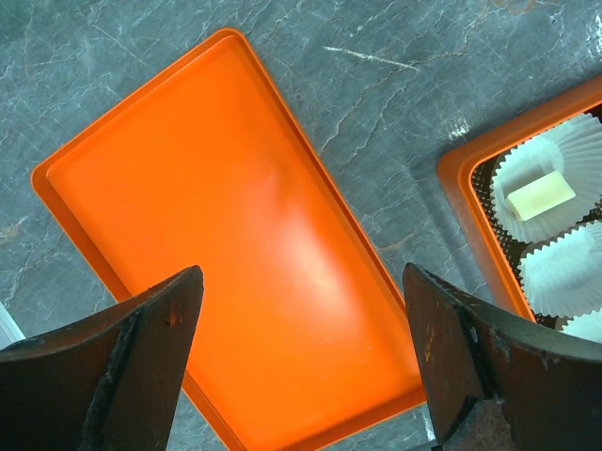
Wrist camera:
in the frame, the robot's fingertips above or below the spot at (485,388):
Above.
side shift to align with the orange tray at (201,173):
8 cm left.
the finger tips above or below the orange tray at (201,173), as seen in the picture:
Below.
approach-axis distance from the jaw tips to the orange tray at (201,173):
13 cm.
